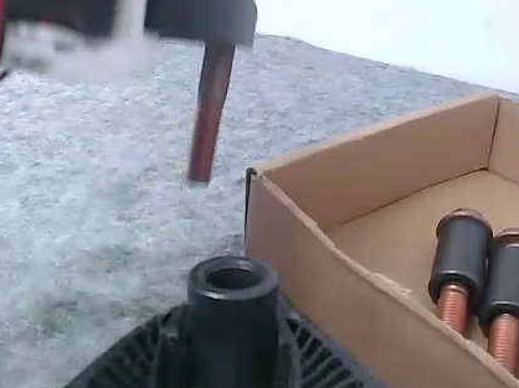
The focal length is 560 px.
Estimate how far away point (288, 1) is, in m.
0.483
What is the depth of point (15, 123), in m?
0.320
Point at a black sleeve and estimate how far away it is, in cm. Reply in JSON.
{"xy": [229, 345], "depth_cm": 10.7}
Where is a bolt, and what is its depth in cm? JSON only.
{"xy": [216, 83], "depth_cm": 17.5}
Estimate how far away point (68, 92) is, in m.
0.363
